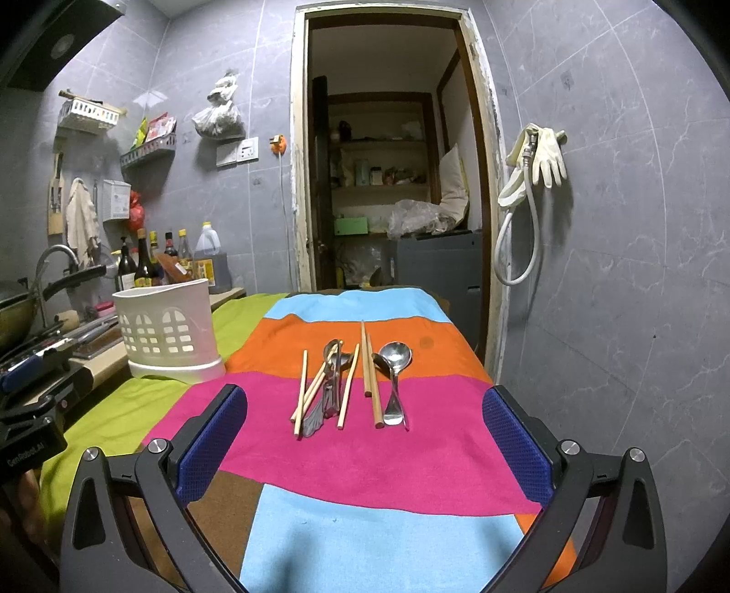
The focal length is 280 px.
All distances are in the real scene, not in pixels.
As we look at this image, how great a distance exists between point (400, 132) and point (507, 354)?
1887 mm

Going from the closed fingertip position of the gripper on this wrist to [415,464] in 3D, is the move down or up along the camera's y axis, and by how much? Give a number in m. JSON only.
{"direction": "down", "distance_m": 0.082}

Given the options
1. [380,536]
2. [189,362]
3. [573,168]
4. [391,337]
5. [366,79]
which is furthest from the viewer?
[366,79]

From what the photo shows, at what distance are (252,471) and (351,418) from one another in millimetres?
104

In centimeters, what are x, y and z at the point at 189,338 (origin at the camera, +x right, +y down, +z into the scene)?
(-22.0, 4.3, 30.8)

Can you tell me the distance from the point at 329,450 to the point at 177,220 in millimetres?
1086

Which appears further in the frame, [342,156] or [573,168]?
[342,156]

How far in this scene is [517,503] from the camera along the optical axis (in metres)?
0.13

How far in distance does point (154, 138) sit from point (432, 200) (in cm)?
189.3

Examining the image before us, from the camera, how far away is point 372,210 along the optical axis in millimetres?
2160

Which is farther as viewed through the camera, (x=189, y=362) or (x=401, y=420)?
(x=189, y=362)

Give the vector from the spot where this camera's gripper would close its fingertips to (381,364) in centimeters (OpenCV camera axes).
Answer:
(2.2, 3.6, 20.8)

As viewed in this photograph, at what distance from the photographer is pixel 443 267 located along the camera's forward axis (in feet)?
4.31

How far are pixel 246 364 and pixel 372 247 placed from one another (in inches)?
73.93

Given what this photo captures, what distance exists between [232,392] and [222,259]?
0.90 meters

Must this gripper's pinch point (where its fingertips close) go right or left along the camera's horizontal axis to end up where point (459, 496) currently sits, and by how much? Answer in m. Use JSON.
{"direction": "right", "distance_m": 0.063}

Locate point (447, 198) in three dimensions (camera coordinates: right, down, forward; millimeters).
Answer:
(574, -716, 1732)

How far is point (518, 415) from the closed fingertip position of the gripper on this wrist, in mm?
72

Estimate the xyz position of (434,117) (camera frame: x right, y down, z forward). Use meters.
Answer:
(0.577, -1.496, 1.827)

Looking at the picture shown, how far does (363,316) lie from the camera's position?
1.713 feet

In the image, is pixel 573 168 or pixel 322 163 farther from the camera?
pixel 322 163

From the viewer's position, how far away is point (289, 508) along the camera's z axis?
14.3 cm

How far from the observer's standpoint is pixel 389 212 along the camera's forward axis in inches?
84.98

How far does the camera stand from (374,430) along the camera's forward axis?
8.88 inches

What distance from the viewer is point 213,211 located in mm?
894

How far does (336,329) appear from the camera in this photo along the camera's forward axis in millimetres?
481

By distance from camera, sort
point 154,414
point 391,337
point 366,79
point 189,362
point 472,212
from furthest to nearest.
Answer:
point 366,79
point 472,212
point 391,337
point 189,362
point 154,414
